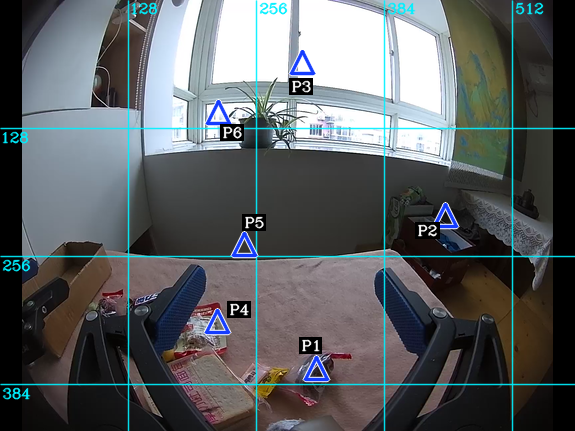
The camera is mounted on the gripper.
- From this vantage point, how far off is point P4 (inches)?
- 9.6 inches
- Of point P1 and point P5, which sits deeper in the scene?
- Point P5
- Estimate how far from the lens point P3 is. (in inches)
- 49.9 inches
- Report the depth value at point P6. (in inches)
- 53.5 inches
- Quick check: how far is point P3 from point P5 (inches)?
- 54.2 inches
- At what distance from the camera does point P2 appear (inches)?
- 32.0 inches
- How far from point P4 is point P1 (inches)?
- 6.1 inches
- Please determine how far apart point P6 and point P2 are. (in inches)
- 64.2 inches
